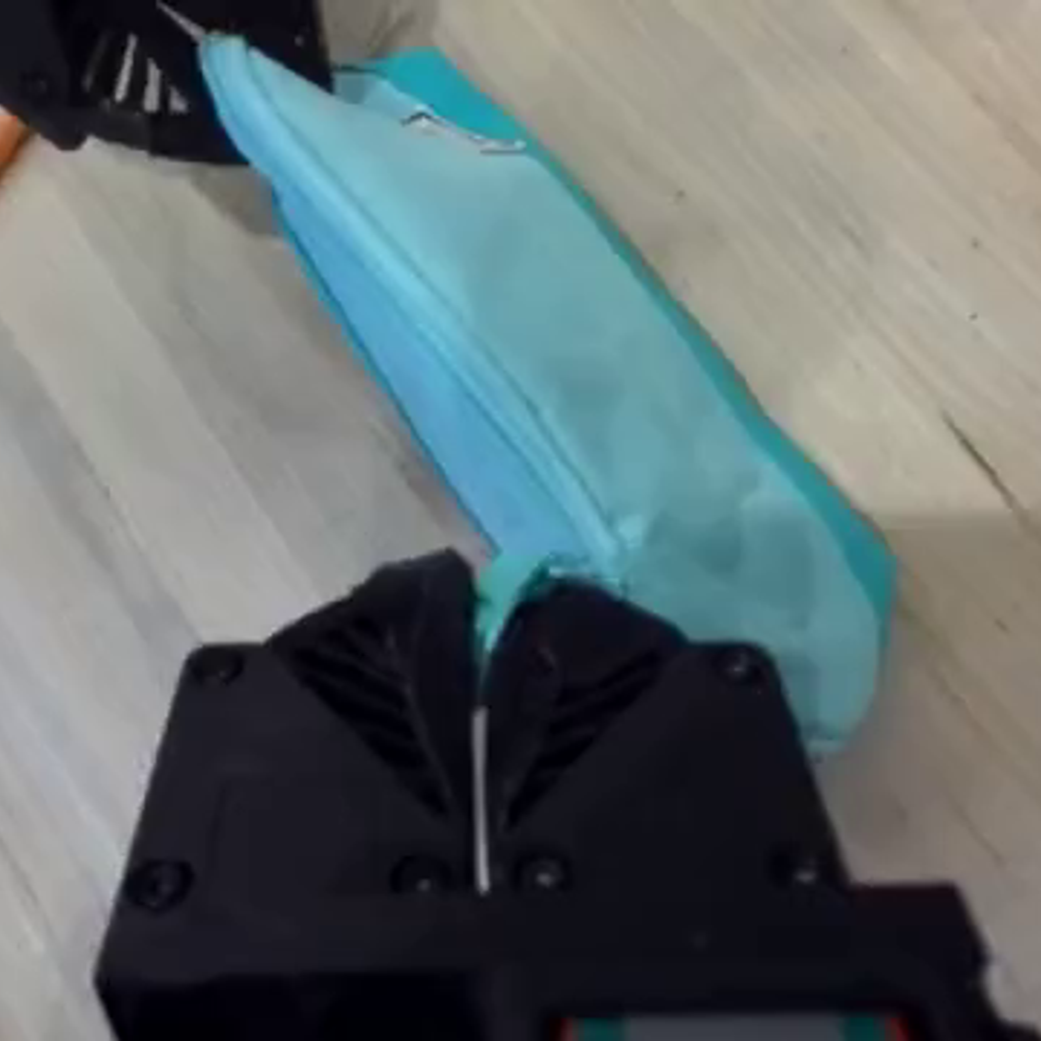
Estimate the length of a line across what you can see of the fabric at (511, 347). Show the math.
Actual span ≈ 21.3 cm
Edge pixels: (269, 61), (843, 737)
Span in the image = √((843 - 269)² + (737 - 61)²) = 887 px
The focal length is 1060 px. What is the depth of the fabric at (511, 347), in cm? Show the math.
Distance = focal length · actual span / span in the image = 1060 · 21.3 / 887 = 25.5 cm
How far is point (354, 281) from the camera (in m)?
0.246
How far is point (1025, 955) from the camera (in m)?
0.277
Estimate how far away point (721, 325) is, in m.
0.305
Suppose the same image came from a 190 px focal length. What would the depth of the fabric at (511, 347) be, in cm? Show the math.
Distance = focal length · actual span / span in the image = 190 · 21.3 / 887 = 4.6 cm
